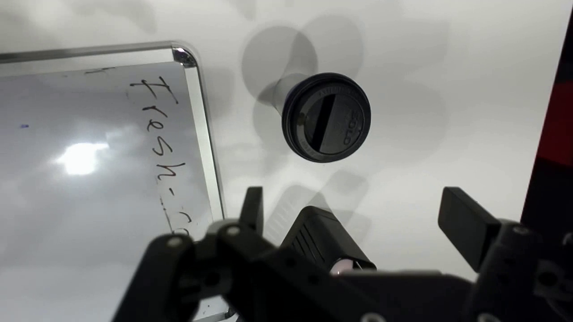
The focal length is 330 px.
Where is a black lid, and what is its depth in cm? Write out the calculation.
Location: (327, 115)
Edge pixels: (326, 73), (326, 162)
Span in the image = 162 − 73 = 89 px
Physical span ≈ 7.5 cm
Distance = focal length × physical span / span in the image = 330 × 7.5 / 89 = 27.8 cm
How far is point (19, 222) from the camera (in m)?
0.325
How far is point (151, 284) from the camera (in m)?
0.089
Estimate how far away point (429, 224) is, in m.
0.511
